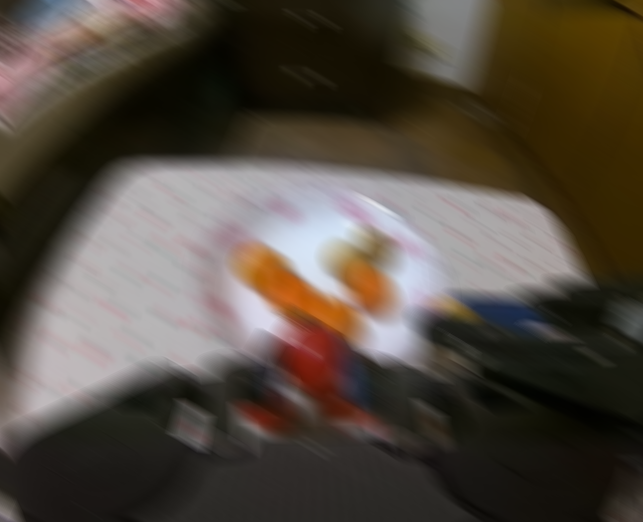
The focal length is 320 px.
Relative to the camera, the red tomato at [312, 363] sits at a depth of 13.4 centimetres.
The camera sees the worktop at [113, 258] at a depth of 26.1 centimetres.
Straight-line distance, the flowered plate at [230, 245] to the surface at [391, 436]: 21.9 centimetres.
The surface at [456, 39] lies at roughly 106.7 centimetres from the camera.
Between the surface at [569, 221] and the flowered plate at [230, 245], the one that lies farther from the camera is the surface at [569, 221].
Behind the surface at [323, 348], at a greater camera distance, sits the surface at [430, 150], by 85.7 centimetres.
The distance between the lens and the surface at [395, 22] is 76.4 centimetres.
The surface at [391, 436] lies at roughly 6.2 centimetres from the camera.
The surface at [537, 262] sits 30.4 centimetres from the camera.
